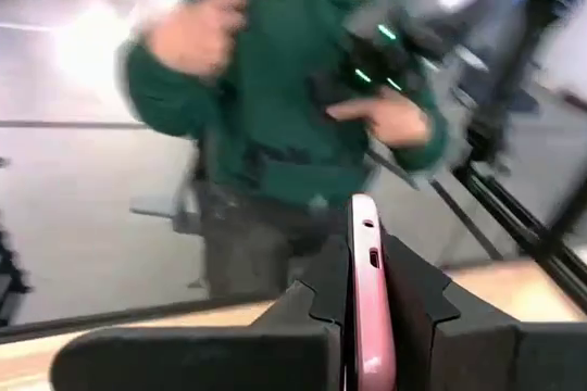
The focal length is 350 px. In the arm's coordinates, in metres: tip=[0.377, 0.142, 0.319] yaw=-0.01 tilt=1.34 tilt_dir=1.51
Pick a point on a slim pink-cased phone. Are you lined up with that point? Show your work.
Slim pink-cased phone: at (366, 292)
Where the gripper would land if it went straight down: (370, 254)
Offset right in the image ≈ -0.006 m
Offset up in the image ≈ -0.025 m
Image right, in the arm's axes = (cos(yaw), sin(yaw)) = (cos(-0.01), sin(-0.01)) = (1.000, -0.010)
Image up, in the arm's axes = (-sin(yaw), cos(yaw)) = (0.010, 1.000)
Move = offset right × image right + offset up × image up = -0.006 × (1.000, -0.010) + (-0.025) × (0.010, 1.000) = (-0.006, -0.025) m
New position = tip + move = (0.377, 0.142) + (-0.006, -0.025) = (0.371, 0.117) m
Distance to move = √((-0.006)² + (-0.025)²) = 0.026 m
Lined up (within 0.02 m)? 0.026 ≥ 0.02, so no
